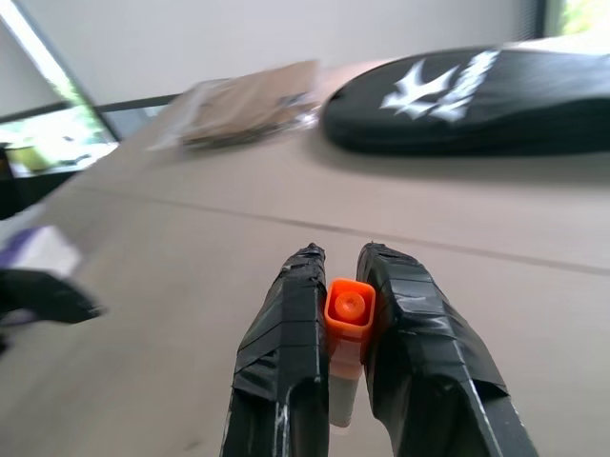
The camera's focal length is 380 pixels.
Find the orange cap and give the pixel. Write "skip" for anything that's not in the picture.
(347, 307)
